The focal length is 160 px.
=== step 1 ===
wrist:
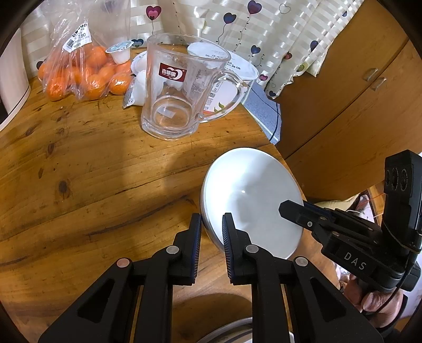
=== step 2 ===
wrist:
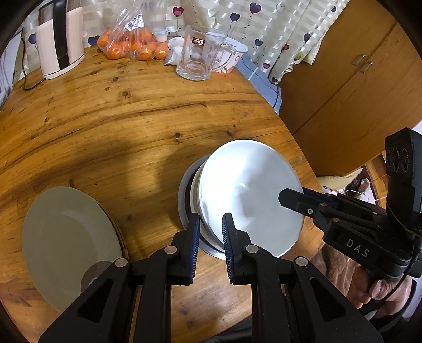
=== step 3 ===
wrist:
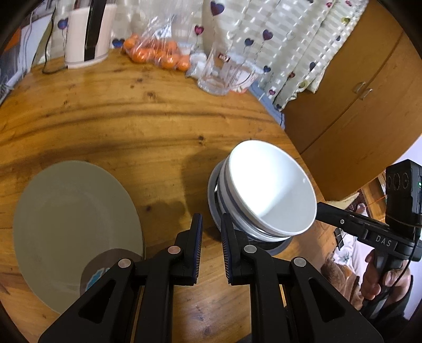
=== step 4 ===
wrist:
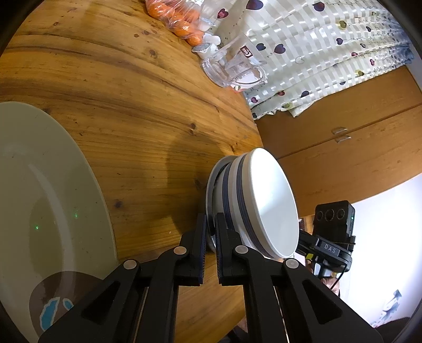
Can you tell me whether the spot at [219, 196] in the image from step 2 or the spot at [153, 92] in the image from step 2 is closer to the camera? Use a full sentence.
The nearer to the camera, of the spot at [219, 196] in the image from step 2 and the spot at [153, 92] in the image from step 2, is the spot at [219, 196] in the image from step 2.

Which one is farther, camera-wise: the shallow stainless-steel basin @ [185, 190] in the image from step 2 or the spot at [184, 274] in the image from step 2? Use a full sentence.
Seen from the camera, of the shallow stainless-steel basin @ [185, 190] in the image from step 2 and the spot at [184, 274] in the image from step 2 the further one is the shallow stainless-steel basin @ [185, 190] in the image from step 2.

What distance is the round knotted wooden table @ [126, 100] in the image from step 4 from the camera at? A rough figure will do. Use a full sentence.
In camera coordinates, the round knotted wooden table @ [126, 100] in the image from step 4 has a depth of 14cm.

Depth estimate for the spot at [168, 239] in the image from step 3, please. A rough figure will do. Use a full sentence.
The distance between the lens and the spot at [168, 239] in the image from step 3 is 16cm.

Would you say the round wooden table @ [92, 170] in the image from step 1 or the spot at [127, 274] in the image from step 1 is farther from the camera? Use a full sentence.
Comparing the round wooden table @ [92, 170] in the image from step 1 with the spot at [127, 274] in the image from step 1, the object at greater depth is the round wooden table @ [92, 170] in the image from step 1.

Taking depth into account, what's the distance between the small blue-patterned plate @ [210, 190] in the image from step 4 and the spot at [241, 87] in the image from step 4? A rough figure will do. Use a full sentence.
The distance separating the small blue-patterned plate @ [210, 190] in the image from step 4 and the spot at [241, 87] in the image from step 4 is roughly 34cm.

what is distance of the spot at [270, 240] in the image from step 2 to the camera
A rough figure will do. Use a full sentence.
The estimated depth of the spot at [270, 240] in the image from step 2 from the camera is 15cm.

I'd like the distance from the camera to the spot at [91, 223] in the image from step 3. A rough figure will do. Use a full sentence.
The spot at [91, 223] in the image from step 3 sits 11cm from the camera.

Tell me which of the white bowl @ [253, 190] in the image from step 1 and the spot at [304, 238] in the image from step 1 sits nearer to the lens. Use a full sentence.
Of the white bowl @ [253, 190] in the image from step 1 and the spot at [304, 238] in the image from step 1, the shallower in depth is the white bowl @ [253, 190] in the image from step 1.

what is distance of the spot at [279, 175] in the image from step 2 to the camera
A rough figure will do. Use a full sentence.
By my estimate, the spot at [279, 175] in the image from step 2 is 16cm from the camera.

